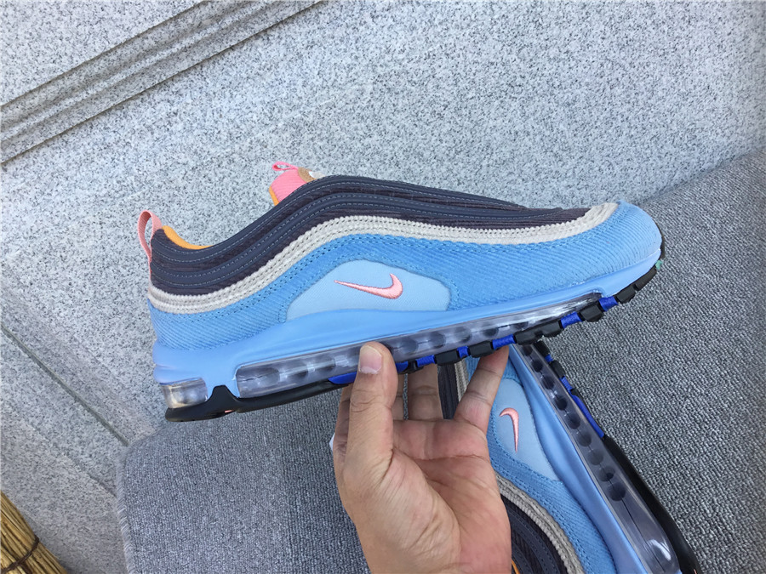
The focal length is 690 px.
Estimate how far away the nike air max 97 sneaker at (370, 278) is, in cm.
38.1
